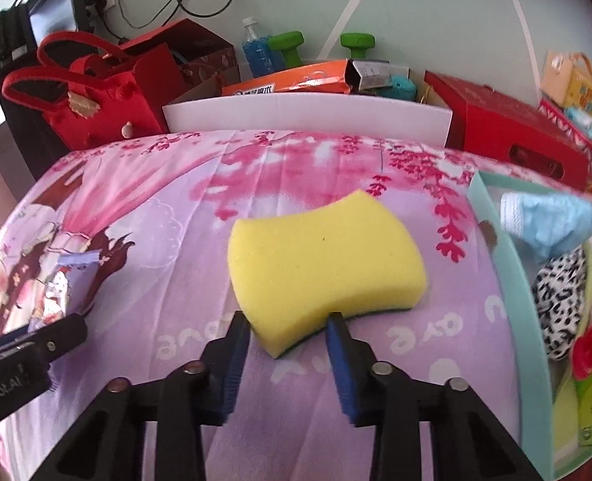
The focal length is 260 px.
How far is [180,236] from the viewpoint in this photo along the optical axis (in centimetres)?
18.2

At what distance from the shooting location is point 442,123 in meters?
0.270

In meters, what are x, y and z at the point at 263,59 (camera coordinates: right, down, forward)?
(-0.065, -0.395, 0.469)

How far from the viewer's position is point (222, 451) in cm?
8.8

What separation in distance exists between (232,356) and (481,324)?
0.463ft

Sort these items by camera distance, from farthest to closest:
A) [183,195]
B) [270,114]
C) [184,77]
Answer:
[184,77] → [270,114] → [183,195]

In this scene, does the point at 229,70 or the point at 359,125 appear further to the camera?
the point at 229,70

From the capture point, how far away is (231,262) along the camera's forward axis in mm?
129

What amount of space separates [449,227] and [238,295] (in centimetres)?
16.0

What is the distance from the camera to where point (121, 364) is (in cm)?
11.4

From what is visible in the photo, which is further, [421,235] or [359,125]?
[359,125]

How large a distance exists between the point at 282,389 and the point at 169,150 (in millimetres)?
297

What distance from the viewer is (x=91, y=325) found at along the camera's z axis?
130mm

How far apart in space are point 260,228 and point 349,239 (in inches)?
1.85

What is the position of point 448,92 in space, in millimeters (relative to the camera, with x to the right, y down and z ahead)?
(266, -258, 345)

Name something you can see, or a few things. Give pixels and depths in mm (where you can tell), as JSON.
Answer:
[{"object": "teal box", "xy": [506, 256], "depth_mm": 132}, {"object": "blue face mask", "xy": [553, 222]}, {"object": "spotted cloth", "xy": [562, 299]}]

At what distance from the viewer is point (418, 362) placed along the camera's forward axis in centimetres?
11.5

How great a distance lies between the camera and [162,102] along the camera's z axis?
0.328m
